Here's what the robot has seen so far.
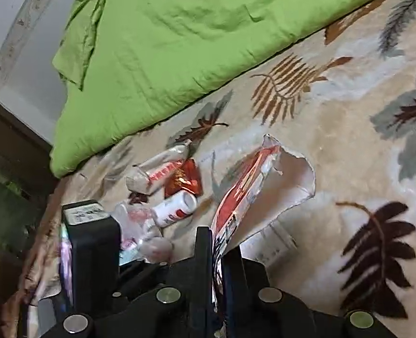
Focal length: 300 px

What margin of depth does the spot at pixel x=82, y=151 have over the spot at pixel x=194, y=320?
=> 26.4 inches
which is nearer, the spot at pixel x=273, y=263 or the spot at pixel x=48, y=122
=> The spot at pixel x=273, y=263
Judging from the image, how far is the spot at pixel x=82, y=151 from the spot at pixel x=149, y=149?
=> 10.9 inches
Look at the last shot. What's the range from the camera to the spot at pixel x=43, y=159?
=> 48.8 inches
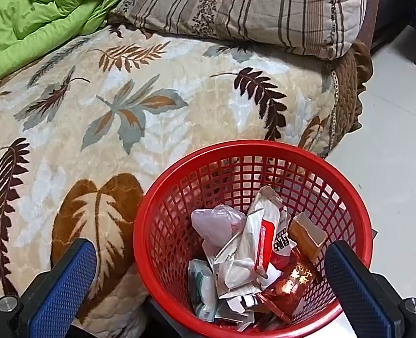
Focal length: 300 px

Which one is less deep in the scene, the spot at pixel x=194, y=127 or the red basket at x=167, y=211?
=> The red basket at x=167, y=211
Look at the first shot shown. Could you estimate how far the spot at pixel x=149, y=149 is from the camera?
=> 22.8 inches
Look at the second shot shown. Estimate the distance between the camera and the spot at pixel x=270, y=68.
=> 17.5 inches
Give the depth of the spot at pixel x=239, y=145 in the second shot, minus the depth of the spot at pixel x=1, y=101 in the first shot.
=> -31.4 inches
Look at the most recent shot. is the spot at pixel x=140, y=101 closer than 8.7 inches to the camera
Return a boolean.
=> False
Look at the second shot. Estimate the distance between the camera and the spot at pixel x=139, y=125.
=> 14.5 inches
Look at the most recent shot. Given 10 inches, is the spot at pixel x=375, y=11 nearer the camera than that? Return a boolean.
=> False
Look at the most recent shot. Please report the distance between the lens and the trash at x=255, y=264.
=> 10.8 inches
